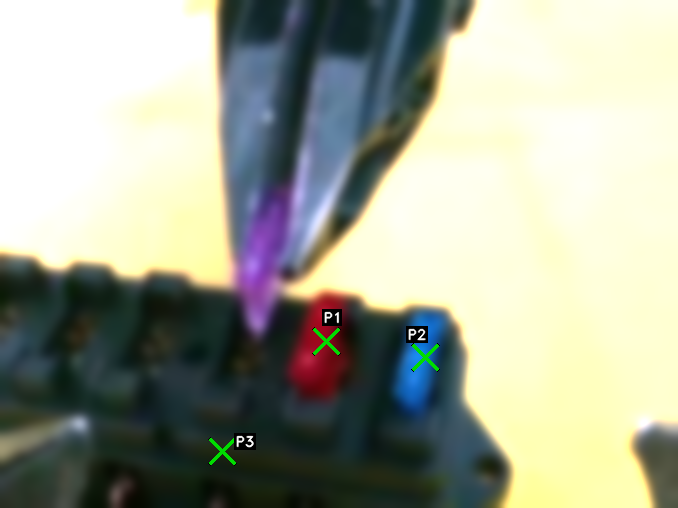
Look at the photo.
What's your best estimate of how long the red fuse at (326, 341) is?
19 millimeters
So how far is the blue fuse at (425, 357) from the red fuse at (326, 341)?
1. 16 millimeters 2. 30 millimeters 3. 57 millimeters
1
